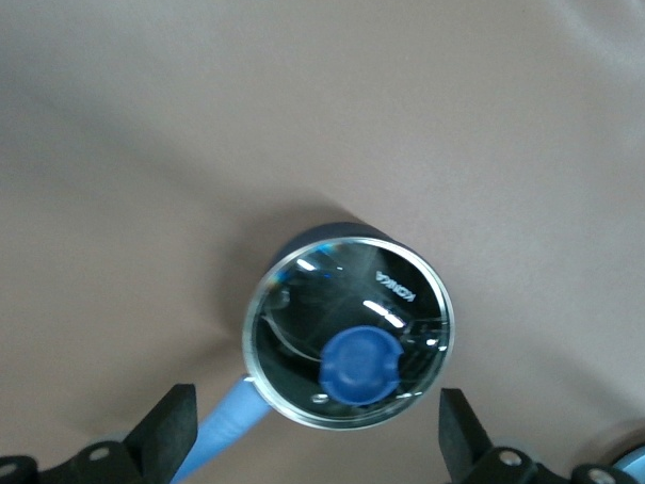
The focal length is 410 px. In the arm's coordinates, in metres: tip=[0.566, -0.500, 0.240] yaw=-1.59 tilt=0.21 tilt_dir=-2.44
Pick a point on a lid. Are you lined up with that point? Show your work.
Lid: pixel (370, 359)
Going straight down, the gripper lands at: (298, 259)
Offset right in the picture ≈ 0.044 m
Offset up in the picture ≈ -0.042 m
Picture right, in the arm's axes = (cos(yaw), sin(yaw)) = (cos(-1.59), sin(-1.59)) = (-0.019, -1.000)
Picture up, in the arm's axes = (-sin(yaw), cos(yaw)) = (1.000, -0.019)
Move = offset right · picture right + offset up · picture up = 0.044 · (-0.019, -1.000) + (-0.042) · (1.000, -0.019) = (-0.043, -0.043) m
Target = tip + move = (0.566, -0.500) + (-0.043, -0.043) = (0.523, -0.543) m
Length of the move = √((-0.043)² + (-0.043)²) = 0.061 m
Lined up (within 0.02 m)? 0.061 ≥ 0.02, so no
